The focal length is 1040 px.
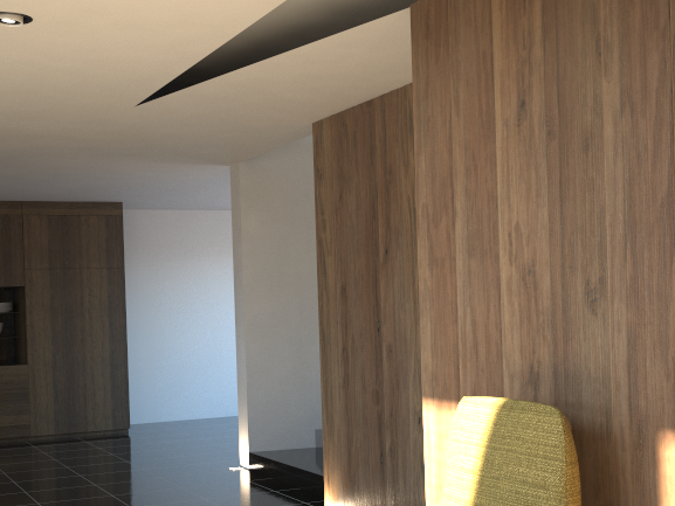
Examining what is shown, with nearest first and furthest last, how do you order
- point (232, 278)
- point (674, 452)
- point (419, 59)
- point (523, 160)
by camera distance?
point (674, 452) < point (523, 160) < point (419, 59) < point (232, 278)

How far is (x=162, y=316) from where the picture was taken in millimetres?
13076

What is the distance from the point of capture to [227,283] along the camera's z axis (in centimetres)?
1350

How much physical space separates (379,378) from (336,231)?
1091 mm

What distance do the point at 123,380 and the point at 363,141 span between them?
633 cm

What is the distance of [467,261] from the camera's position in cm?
409

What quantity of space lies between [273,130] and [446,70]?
11.2 ft

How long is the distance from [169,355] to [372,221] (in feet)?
23.5

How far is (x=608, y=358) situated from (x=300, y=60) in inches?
105

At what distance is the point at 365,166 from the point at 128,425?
21.2 feet

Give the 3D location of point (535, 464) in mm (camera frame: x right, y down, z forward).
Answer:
(622, 667, 3252)

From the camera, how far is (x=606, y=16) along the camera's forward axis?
3376 millimetres

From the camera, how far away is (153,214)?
516 inches

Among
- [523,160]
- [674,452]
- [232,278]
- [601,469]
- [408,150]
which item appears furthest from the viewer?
[232,278]

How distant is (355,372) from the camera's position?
6.71 metres

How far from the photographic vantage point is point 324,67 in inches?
219

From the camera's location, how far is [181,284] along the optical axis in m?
13.2

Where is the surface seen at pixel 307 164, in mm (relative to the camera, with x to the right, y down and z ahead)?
(-274, -788, 9299)

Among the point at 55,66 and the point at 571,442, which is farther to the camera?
the point at 55,66

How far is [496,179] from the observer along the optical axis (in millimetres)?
3911

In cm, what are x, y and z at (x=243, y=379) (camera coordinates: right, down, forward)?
(-82, 111, 907)

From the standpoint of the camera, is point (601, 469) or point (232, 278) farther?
point (232, 278)

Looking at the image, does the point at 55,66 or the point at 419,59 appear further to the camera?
the point at 55,66
